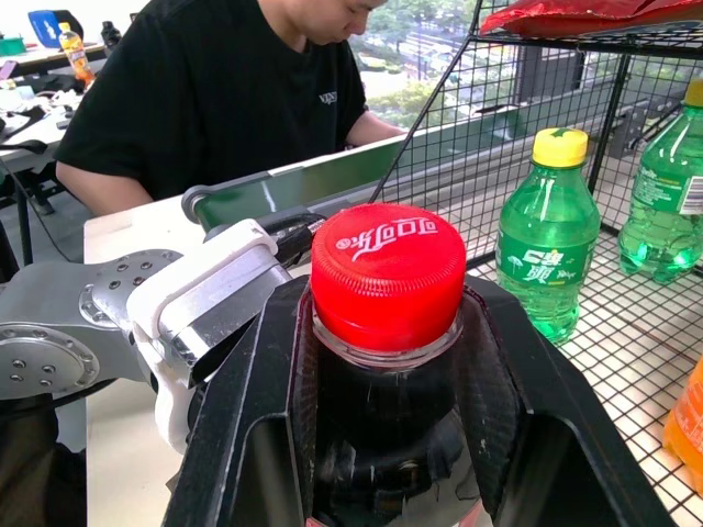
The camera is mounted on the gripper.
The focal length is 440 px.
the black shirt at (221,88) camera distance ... 65 cm
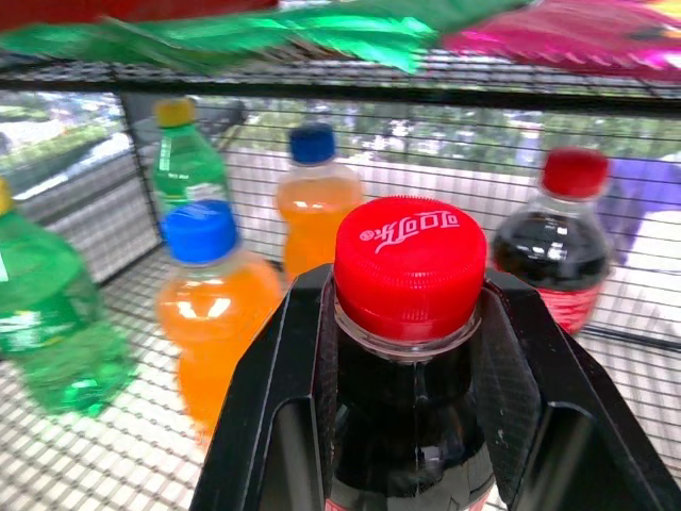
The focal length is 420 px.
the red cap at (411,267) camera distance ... 7 cm
